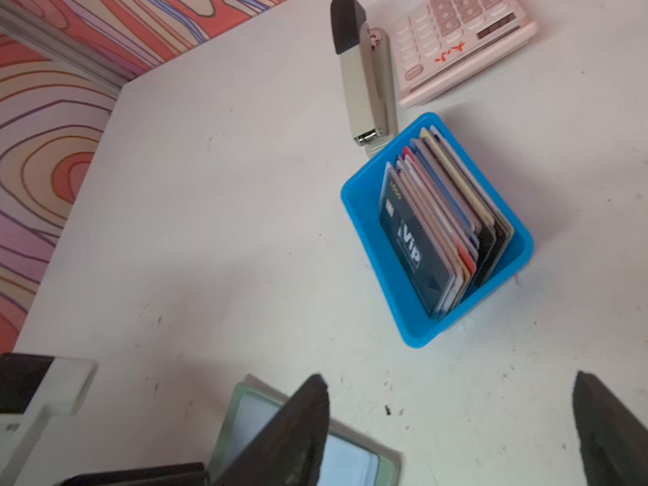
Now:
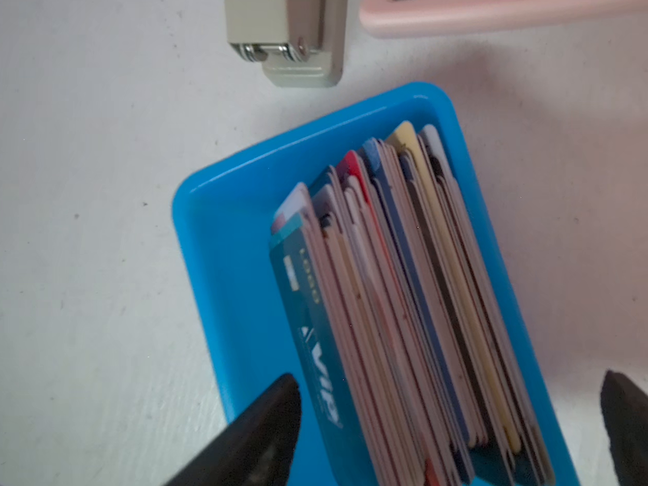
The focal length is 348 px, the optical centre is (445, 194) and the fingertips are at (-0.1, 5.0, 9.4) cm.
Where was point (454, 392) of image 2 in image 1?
[462, 211]
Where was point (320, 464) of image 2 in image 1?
[410, 289]
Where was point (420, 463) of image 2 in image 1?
[454, 246]
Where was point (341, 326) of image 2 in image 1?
[412, 204]
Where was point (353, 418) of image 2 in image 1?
[424, 238]
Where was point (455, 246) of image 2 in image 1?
[451, 162]
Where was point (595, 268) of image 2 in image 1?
[535, 171]
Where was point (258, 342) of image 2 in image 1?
[383, 246]
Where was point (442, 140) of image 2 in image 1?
[437, 129]
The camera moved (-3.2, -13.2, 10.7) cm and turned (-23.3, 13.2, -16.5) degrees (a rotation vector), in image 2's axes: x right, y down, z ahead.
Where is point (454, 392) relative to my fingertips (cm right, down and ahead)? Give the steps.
Same point in image 1: (462, 211)
Lens distortion: small
Corrected for the turn = (462, 211) rotated by (23.3, -13.2, 16.5) degrees = (395, 57)
Disparity in y = 57 − 392 = -335 px
Pixels from centre = 57 − 194 = -137 px
Depth = (focal length × move down − pixels from centre × move ahead) ÷ disparity = (348 × (-13.2) − (-137) × 10.7) ÷ (-335) = (-4593.6 − (-1465.9)) ÷ (-335) = -3127.7 ÷ (-335) = 9.3 cm
Right of the camera ≈ 0.2 cm
Down from the camera ≈ 4.9 cm
From the fingertips = (right, down, depth) − fingertips = (0.2, 4.9, 9.3) − (-0.1, 5.0, 9.4) = (0.3, -0.1, -0.1) cm
Between the fingers? yes
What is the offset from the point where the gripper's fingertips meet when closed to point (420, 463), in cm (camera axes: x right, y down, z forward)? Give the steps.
Same point in image 1: (454, 246)
Lens distortion: small
Corrected for the turn = (454, 246) rotated by (23.3, -13.2, 16.5) degrees = (377, 91)
Disparity in y = 91 − 463 = -372 px
Pixels from centre = 91 − 194 = -103 px
Depth = (focal length × move down − pixels from centre × move ahead) ÷ disparity = (348 × (-13.2) − (-103) × 10.7) ÷ (-372) = (-4593.6 − (-1102.1)) ÷ (-372) = -3491.5 ÷ (-372) = 9.4 cm
Right of the camera ≈ -0.7 cm
Down from the camera ≈ 6.8 cm
From the fingertips = (right, down, depth) − fingertips = (-0.7, 6.8, 9.4) − (-0.1, 5.0, 9.4) = (-0.6, 1.8, 0.0) cm
Between the fingers? maybe
